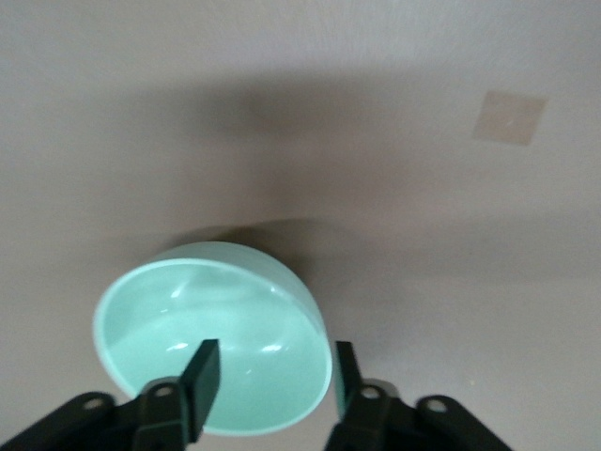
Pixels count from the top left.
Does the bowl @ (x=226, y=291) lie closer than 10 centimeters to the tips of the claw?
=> yep
